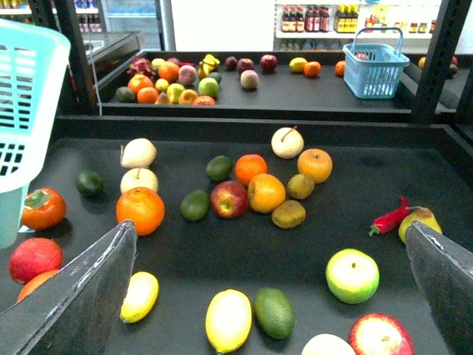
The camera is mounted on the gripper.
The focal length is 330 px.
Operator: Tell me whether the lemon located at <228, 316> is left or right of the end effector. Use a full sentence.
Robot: With the gripper as reference, the lemon located at <228, 316> sits to the left.
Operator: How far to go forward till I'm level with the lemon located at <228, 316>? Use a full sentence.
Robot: The approach depth from the fingertips to the lemon located at <228, 316> is about 0.223 meters.
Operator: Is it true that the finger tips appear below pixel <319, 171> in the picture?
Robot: Yes.
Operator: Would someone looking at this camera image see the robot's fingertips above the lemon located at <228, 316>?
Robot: Yes.
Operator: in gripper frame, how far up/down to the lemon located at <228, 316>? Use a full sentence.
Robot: For the arm to point straight at the lemon located at <228, 316>, its up/down shift in gripper coordinates is 0.366 meters down.
